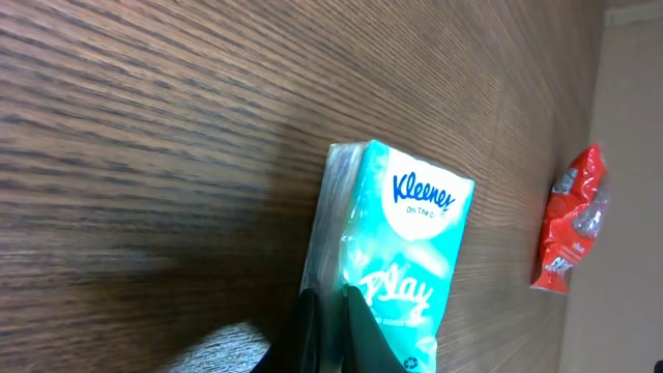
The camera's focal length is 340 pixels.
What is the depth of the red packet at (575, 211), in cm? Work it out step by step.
True span ~ 16.7 cm
Edges: (553, 291), (594, 144)
Apparent span = sqrt((594 - 553)**2 + (291 - 144)**2) = 153 px
Depth = focal length * true span / apparent span = 340 * 16.7 / 153 = 37.1 cm
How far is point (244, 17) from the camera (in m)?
0.087
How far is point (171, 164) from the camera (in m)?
0.077
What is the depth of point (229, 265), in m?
0.090
